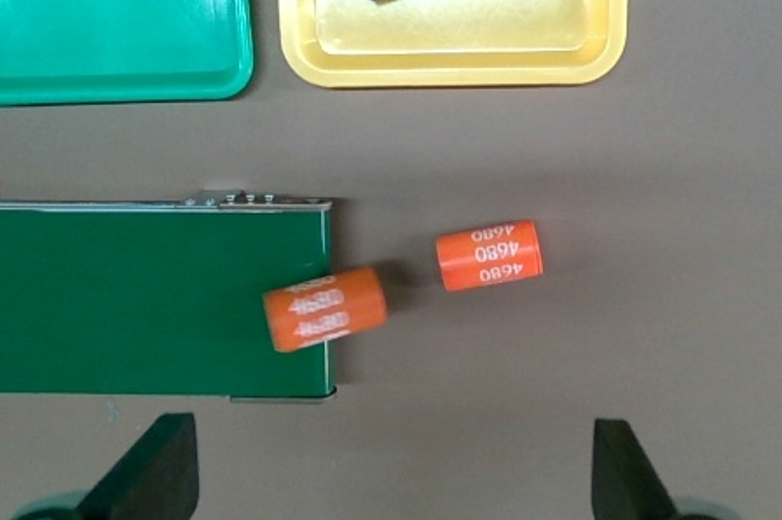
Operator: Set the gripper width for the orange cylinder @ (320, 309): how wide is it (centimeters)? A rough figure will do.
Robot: About 4 centimeters.
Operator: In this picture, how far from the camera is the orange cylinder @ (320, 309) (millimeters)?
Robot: The depth is 493 millimeters.
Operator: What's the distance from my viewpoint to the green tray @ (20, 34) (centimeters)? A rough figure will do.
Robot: Estimated at 55 centimeters.
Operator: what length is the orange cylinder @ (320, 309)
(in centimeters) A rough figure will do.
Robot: It's 9 centimeters long.
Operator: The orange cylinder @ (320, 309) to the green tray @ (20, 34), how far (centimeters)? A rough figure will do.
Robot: Just about 34 centimeters.
